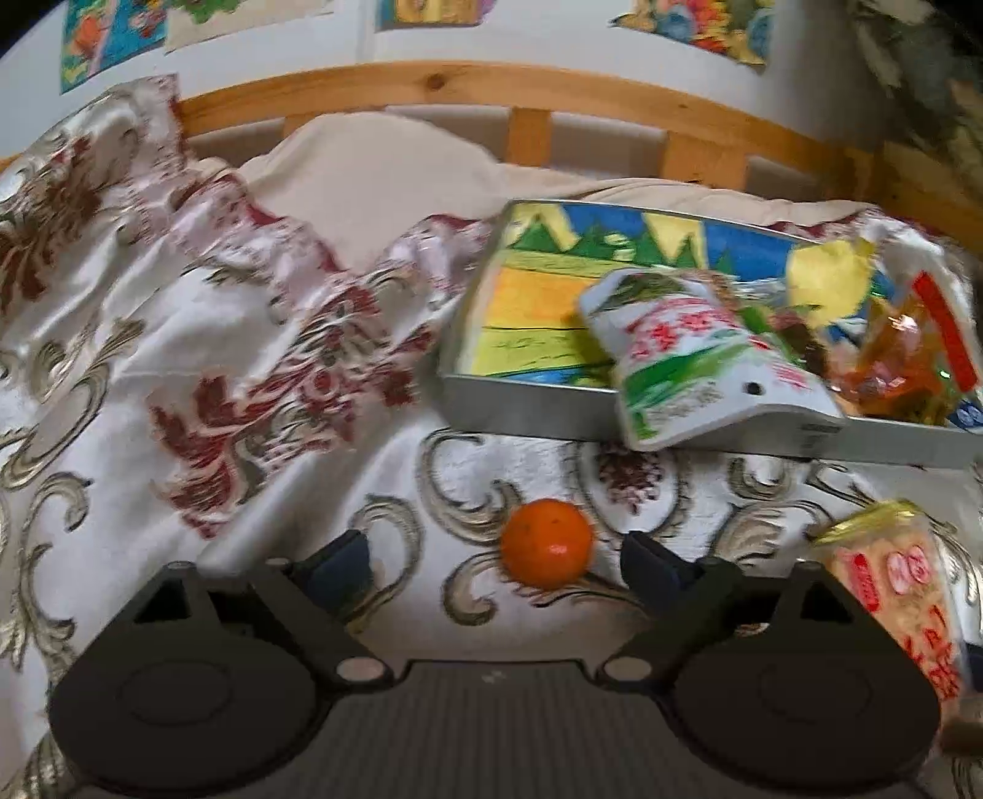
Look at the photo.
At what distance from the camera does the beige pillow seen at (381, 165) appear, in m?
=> approx. 0.357 meters
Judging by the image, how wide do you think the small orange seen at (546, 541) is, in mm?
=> approx. 34 millimeters
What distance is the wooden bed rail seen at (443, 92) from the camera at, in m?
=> approx. 0.388 meters
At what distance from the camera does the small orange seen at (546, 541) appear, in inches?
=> approx. 5.9 inches
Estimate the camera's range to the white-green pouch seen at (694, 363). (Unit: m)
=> approx. 0.159 meters
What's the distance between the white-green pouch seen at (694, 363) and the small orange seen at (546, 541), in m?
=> approx. 0.086 meters
